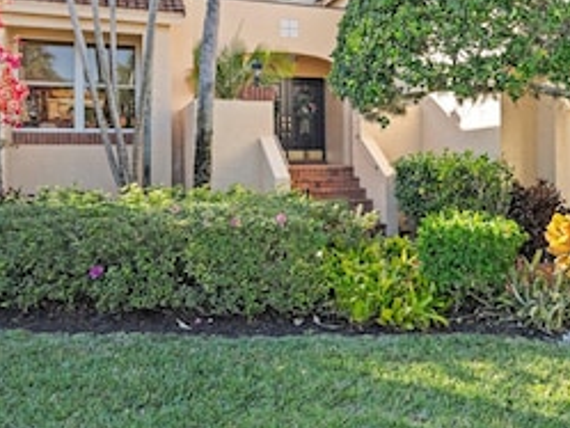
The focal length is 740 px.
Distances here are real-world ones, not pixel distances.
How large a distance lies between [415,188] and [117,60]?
25.1 feet

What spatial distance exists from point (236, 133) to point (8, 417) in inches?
370

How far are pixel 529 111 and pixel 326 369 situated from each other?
8394 mm

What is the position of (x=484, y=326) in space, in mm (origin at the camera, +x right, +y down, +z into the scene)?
(1917, 1080, 7064)

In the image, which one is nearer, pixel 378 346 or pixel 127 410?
pixel 127 410

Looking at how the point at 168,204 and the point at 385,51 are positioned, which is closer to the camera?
the point at 385,51

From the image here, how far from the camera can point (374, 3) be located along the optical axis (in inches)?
291

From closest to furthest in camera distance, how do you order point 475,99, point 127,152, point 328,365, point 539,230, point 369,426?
point 369,426
point 328,365
point 475,99
point 539,230
point 127,152

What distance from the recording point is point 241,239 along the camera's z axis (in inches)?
294

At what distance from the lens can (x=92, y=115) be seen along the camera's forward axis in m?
15.9

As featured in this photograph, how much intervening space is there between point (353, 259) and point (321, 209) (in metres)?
0.83

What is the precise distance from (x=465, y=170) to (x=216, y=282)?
4982 mm

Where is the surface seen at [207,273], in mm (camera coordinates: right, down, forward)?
(-687, 540, 7482)

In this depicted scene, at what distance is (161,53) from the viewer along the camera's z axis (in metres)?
15.5

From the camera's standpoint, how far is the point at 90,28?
1552 cm

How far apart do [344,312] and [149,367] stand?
2.04 m

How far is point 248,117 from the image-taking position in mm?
14252

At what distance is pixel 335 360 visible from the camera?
6.00 m

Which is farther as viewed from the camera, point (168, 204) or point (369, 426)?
point (168, 204)

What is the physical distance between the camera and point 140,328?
24.1 ft

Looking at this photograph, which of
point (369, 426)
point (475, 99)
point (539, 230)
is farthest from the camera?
point (539, 230)

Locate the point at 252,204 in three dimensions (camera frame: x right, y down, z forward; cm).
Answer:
(-31, -12, 838)

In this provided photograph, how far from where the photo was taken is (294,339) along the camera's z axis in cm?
669
